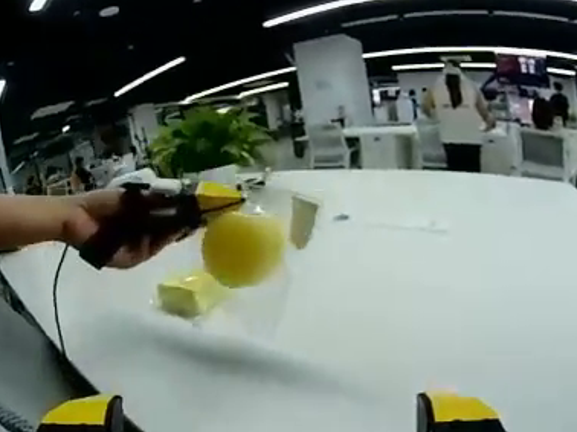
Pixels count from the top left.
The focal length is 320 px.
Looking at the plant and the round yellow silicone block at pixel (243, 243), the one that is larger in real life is the plant.
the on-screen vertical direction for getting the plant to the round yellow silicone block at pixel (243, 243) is down
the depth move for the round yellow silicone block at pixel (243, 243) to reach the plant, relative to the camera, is farther
